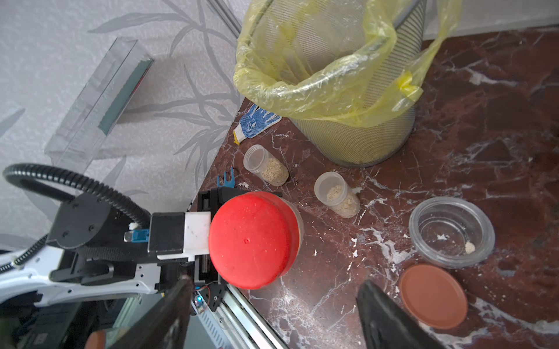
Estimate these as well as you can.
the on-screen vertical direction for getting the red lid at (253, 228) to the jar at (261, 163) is up
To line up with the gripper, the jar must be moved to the right in this image.
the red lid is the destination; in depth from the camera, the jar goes closer
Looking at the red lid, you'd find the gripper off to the right in this shot.
